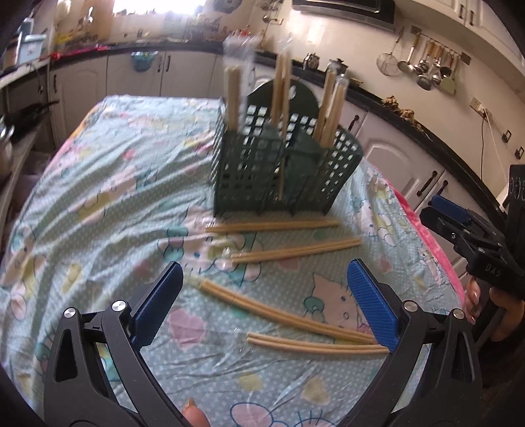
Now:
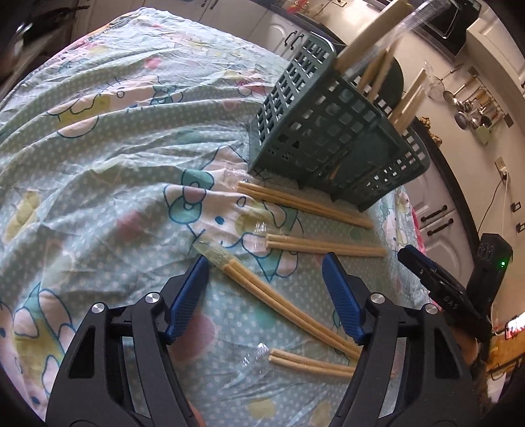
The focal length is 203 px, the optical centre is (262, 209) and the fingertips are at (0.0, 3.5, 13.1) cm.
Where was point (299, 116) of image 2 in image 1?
[224, 169]
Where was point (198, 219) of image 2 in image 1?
[183, 256]
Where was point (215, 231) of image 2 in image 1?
[194, 262]
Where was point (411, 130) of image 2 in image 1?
[343, 128]
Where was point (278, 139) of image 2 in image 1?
[222, 187]
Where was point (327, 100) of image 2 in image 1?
[236, 150]
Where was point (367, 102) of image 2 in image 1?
[269, 137]
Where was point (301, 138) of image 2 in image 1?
[236, 181]
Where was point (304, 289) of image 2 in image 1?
[270, 287]
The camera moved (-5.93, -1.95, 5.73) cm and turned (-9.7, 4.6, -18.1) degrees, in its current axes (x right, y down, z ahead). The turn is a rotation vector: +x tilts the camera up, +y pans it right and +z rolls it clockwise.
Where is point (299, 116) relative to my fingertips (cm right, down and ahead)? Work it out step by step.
Same point in image 1: (224, 169)
Lens distortion: small
Corrected for the turn = (224, 169) rotated by (9.7, -4.6, 18.1) degrees = (226, 118)
Shift in x = 226 − 299 = -73 px
Pixels from centre = 226 − 262 = -36 px
Depth = (focal length × move right − pixels from centre × move ahead) ÷ shift = (203 × (-5.93) − (-36) × 5.73) ÷ (-73) = (-1203.79 − (-206.28)) ÷ (-73) = -997.51 ÷ (-73) = 13.7 cm
Right of the camera ≈ 2.7 cm
Down from the camera ≈ -6.8 cm
From the fingertips = (right, down, depth) − fingertips = (2.7, -6.8, 13.7) − (0.0, 3.5, 13.1) = (2.7, -10.3, 0.6) cm
If I closed now, would that point be between the fingertips? no
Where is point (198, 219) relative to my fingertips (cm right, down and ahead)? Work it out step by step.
Same point in image 1: (183, 256)
Lens distortion: too large to triangulate
Estimated depth ≈ 12.6 cm
Right of the camera = (x − centre x) × depth ÷ focal length = (198 − 262) × 12.6 ÷ 203 = -4.0 cm
Down from the camera = (y − centre y) × depth ÷ focal length = (219 − 209) × 12.6 ÷ 203 = 0.6 cm
From the fingertips = (right, down, depth) − fingertips = (-4.0, 0.6, 12.6) − (0.0, 3.5, 13.1) = (-4.0, -2.9, -0.5) cm
If I closed now, would that point be between the fingertips? no
